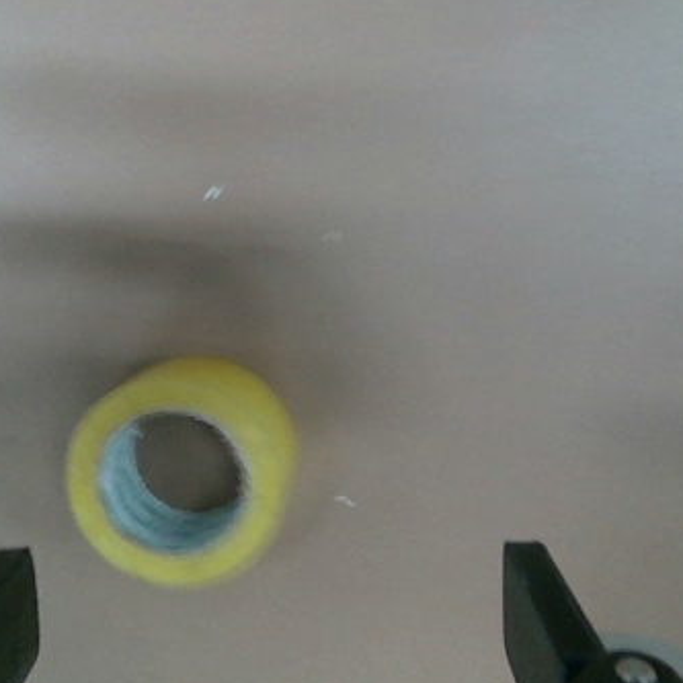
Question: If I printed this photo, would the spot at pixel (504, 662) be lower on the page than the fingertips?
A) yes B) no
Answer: A)

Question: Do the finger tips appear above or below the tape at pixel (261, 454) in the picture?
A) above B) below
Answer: B)

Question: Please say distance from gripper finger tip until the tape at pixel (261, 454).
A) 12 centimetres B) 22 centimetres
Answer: B)

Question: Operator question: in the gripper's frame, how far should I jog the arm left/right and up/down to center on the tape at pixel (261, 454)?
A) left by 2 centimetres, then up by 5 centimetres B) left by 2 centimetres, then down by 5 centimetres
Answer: B)

